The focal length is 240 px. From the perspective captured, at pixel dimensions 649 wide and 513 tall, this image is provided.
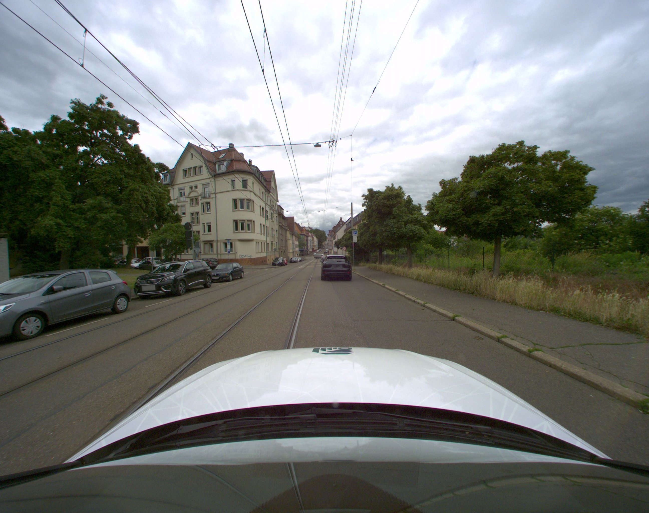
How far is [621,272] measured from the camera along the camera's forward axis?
6.33 metres

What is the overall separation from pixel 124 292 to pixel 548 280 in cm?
1293

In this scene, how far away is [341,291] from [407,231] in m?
6.70

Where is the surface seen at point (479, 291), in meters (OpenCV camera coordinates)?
(5.28, 1.26, 8.51)

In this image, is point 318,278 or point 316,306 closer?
point 316,306

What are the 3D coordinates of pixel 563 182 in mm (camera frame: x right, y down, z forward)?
(6896, -2103, 7152)

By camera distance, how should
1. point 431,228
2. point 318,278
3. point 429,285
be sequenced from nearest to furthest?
point 429,285
point 431,228
point 318,278

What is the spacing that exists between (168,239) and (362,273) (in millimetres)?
17112

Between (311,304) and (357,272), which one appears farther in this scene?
(357,272)

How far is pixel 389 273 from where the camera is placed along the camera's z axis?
1885 cm

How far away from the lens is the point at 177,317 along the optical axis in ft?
21.0

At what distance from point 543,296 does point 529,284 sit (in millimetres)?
562

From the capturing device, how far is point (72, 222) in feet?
34.1

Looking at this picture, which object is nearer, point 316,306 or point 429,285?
point 316,306

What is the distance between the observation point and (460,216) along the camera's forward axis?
8.26 metres

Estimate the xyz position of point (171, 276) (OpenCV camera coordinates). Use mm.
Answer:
(-7146, 963, 10995)

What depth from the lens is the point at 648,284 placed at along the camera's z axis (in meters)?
5.04

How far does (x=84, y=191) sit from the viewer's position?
444 inches

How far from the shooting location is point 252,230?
38.8 metres

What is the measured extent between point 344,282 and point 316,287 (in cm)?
287

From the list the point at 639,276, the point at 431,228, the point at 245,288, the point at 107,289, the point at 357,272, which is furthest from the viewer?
the point at 357,272

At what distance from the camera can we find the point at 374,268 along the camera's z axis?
81.7ft

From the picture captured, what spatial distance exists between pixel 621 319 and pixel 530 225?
421 centimetres
